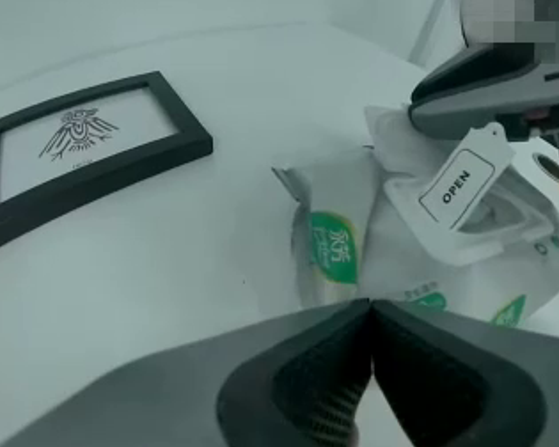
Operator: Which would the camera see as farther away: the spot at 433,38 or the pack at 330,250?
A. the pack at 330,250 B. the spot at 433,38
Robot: B. the spot at 433,38
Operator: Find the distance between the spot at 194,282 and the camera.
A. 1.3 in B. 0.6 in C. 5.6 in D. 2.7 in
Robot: C. 5.6 in
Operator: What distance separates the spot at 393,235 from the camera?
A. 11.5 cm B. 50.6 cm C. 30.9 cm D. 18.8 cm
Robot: A. 11.5 cm
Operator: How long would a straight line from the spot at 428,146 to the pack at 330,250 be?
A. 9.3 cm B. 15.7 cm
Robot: A. 9.3 cm
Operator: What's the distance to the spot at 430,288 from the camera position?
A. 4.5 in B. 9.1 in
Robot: A. 4.5 in
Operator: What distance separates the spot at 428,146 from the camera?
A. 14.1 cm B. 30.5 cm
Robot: A. 14.1 cm
